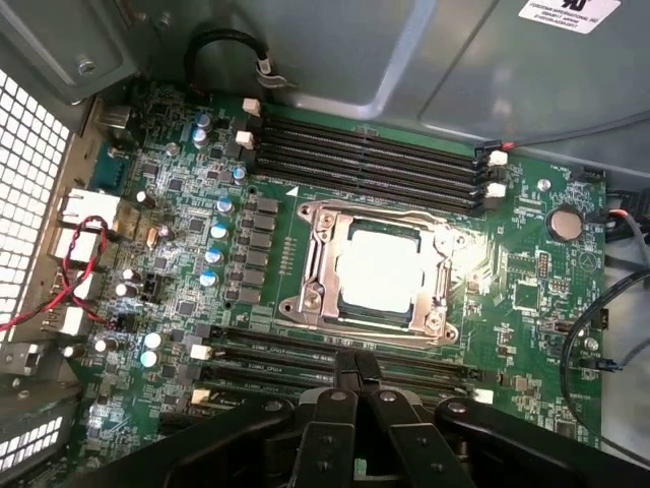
Could you tell me how far apart the green motherboard at [528, 305] and the square metal-framed socket at [318, 266] really are in cm? Digits only. 12.8
What's the camera's distance to the spot at [419, 142] in cm? Digits only. 24.7
What is the depth value of the square metal-framed socket at [318, 266] in cm? Digits only. 22.2
Tell me how far into the scene the cpu at [384, 272] sits, measured from the camera. (in cm) Digits only. 22.2
How far away does the green motherboard at [528, 305] sit from the point where this was shot in cm? Digits only. 23.6
Who's farther from the camera here, the spot at [409, 126] or the spot at [518, 447]? spot at [409, 126]
